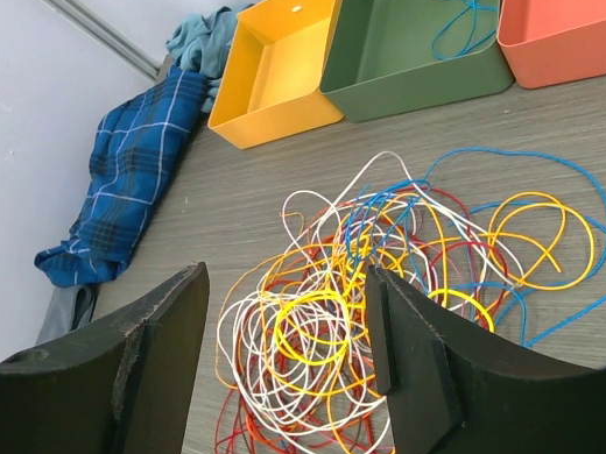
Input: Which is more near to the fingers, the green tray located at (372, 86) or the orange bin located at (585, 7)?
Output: The green tray.
